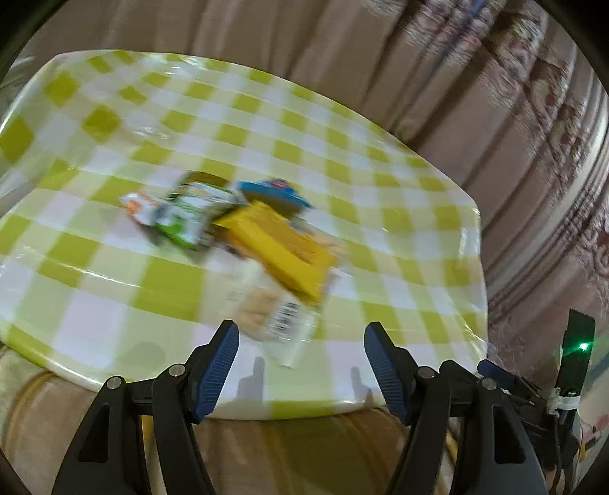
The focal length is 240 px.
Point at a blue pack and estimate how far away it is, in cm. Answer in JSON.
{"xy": [272, 192], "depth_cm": 23.6}
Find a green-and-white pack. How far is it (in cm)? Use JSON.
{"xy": [190, 215], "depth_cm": 19.3}
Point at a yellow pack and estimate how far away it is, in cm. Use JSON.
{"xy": [280, 253], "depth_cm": 20.5}
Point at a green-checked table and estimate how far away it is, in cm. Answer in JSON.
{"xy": [114, 297], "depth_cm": 14.1}
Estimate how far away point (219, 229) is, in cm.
21.0
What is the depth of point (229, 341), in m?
0.100
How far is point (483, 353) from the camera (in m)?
0.307
